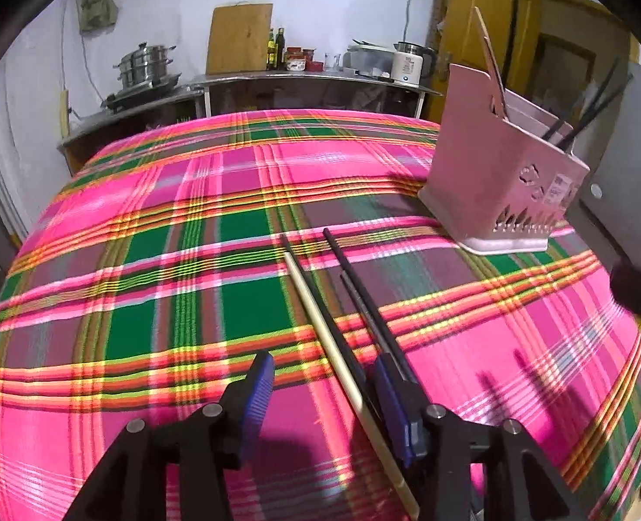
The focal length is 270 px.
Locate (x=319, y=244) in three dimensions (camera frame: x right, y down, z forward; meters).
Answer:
(-0.001, -0.011, 0.184)

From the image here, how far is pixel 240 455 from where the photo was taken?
0.191 feet

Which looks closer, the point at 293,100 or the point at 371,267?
the point at 371,267

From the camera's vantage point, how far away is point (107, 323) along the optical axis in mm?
126

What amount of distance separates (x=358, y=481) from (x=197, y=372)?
0.092 metres

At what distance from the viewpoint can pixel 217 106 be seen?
115.1 cm

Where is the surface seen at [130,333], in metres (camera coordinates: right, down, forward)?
(-0.112, 0.039, 0.124)

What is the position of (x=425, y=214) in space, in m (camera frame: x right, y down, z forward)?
(0.093, -0.043, 0.225)

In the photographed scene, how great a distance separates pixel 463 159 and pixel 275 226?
0.523 feet

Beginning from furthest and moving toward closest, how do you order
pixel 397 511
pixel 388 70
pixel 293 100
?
1. pixel 293 100
2. pixel 388 70
3. pixel 397 511

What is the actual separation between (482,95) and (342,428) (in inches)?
9.00

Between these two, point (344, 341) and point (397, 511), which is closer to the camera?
point (397, 511)

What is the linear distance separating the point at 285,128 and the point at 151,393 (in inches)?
14.77

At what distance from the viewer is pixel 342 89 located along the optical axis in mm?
1310

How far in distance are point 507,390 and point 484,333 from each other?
4.0 cm

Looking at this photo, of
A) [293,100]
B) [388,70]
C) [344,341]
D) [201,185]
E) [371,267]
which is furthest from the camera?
[293,100]

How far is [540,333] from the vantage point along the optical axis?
5.56 inches

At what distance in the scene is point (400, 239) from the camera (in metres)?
0.194

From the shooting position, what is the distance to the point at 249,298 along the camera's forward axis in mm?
149

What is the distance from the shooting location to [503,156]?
0.143m

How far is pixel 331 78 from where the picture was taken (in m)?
0.965

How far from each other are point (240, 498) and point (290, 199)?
0.692 ft

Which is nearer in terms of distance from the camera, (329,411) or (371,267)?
(329,411)
